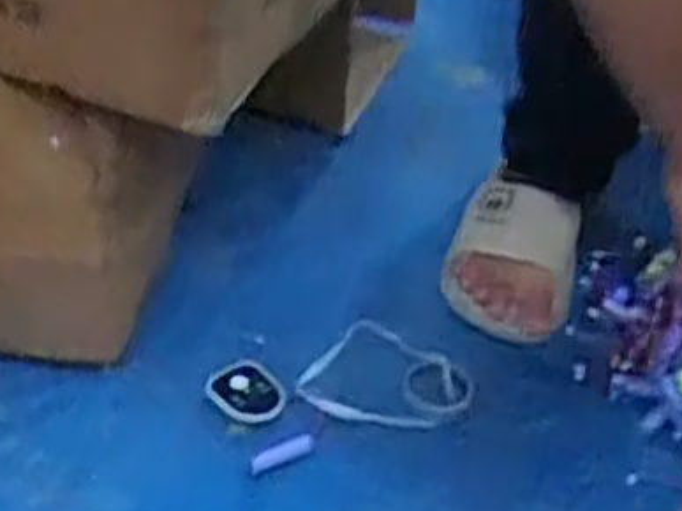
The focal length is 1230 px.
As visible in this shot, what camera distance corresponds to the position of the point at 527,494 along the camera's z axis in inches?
35.96

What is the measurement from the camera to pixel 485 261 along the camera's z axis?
1079 mm

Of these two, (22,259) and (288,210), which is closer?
(22,259)

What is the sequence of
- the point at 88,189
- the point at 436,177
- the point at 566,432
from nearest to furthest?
the point at 88,189, the point at 566,432, the point at 436,177

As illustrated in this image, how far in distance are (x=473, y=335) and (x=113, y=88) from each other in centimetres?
36.7

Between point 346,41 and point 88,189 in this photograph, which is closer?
point 88,189

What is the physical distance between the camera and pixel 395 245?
3.634 feet

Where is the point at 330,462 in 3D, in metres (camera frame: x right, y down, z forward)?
(-0.008, 0.156, 0.923)

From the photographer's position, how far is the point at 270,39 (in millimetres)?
871

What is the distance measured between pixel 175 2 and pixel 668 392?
49.8cm

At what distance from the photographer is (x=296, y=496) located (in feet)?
2.98

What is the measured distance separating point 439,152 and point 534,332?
17.2 centimetres

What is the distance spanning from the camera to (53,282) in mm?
904

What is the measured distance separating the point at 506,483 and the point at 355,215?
0.31 m

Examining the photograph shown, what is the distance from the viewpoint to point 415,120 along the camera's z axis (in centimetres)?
107.3

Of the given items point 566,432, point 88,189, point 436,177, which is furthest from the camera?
point 436,177

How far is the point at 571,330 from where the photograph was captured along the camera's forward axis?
1.02m

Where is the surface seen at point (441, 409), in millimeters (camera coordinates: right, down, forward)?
(79, 121, 962)

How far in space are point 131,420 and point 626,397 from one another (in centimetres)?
39.2

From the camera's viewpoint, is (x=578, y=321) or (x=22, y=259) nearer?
(x=22, y=259)

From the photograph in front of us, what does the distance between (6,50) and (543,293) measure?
51.3 cm

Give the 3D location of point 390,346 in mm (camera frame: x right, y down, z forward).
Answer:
(40, 73, 992)

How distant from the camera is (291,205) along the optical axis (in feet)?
3.69
